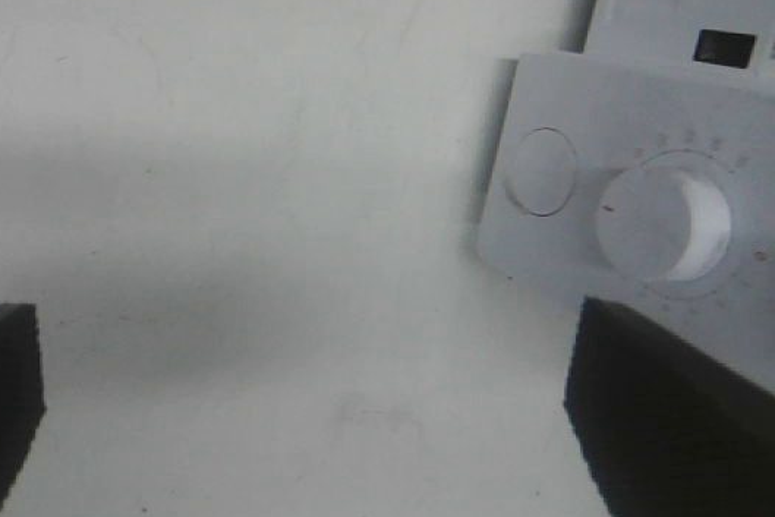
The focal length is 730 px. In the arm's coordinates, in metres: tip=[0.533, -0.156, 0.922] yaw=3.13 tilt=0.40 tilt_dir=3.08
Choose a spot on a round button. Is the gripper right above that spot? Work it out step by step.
Round button: pixel (542, 169)
Going straight down, the gripper lands at: (115, 93)
Gap right in the image ≈ 0.158 m
Gap up in the image ≈ -0.037 m
Image right, in the arm's axes = (cos(yaw), sin(yaw)) = (cos(3.13), sin(3.13)) = (-1.000, 0.012)
Image up, in the arm's axes = (-sin(yaw), cos(yaw)) = (-0.012, -1.000)
Move = gap right · image right + gap up · image up = 0.158 · (-1.000, 0.012) + (-0.037) · (-0.012, -1.000) = (-0.158, 0.039) m
Goal = tip + move = (0.533, -0.156) + (-0.158, 0.039) = (0.375, -0.117) m
Distance to move = √((-0.158)² + 0.039²) = 0.163 m
Lined up (within 0.02 m)? 0.163 ≥ 0.02, so no
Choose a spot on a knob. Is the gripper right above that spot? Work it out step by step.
Knob: pixel (667, 226)
Going straight down, the gripper lands at: (115, 93)
Gap right in the image ≈ 0.143 m
Gap up in the image ≈ -0.026 m
Image right, in the arm's axes = (cos(yaw), sin(yaw)) = (cos(3.13), sin(3.13)) = (-1.000, 0.012)
Image up, in the arm's axes = (-sin(yaw), cos(yaw)) = (-0.012, -1.000)
Move = gap right · image right + gap up · image up = 0.143 · (-1.000, 0.012) + (-0.026) · (-0.012, -1.000) = (-0.143, 0.028) m
Goal = tip + move = (0.533, -0.156) + (-0.143, 0.028) = (0.390, -0.128) m
Distance to move = √((-0.143)² + 0.028²) = 0.146 m
Lined up (within 0.02 m)? 0.146 ≥ 0.02, so no
